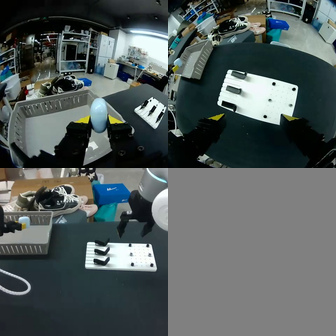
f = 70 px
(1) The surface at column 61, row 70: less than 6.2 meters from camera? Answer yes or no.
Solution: yes
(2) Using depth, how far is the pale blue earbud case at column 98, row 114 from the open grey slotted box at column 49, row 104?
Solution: 0.24 meters
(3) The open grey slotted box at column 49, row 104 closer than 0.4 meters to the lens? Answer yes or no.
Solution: yes
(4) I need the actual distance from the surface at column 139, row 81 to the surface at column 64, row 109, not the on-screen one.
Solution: 2.99 meters
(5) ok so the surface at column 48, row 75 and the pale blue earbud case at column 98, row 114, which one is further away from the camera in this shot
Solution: the surface at column 48, row 75
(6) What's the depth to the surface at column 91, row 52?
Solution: 3.23 meters
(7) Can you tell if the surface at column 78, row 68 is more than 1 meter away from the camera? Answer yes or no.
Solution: yes
